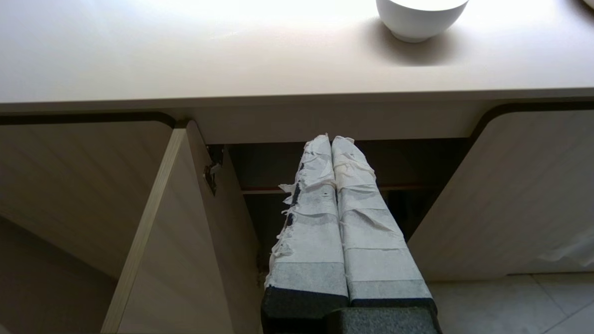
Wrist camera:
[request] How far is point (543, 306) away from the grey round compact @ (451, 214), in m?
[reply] I can't answer that: there isn't a grey round compact in the photo.
[request] Can the camera see the pale beige counter right now? Yes or no?
[reply] yes
